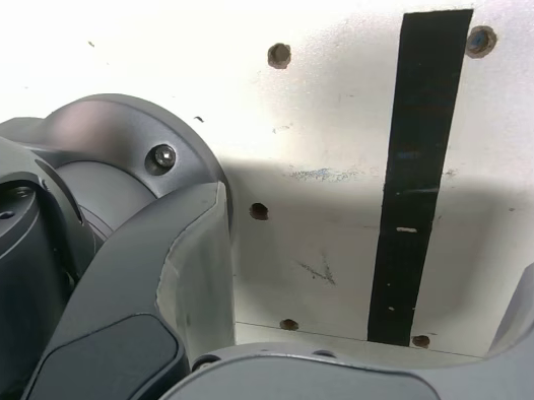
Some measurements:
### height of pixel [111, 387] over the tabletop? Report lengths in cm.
12 centimetres

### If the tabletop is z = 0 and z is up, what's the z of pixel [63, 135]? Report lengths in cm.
2 centimetres

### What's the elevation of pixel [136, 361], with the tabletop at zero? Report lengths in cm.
12 centimetres

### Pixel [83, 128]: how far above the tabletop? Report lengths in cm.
2 centimetres

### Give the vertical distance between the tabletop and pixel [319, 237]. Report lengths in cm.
0 centimetres

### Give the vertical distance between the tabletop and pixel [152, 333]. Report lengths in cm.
11 centimetres

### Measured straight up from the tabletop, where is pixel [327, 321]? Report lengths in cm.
0 centimetres

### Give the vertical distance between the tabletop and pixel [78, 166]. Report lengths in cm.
3 centimetres

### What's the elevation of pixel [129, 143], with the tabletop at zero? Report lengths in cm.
2 centimetres

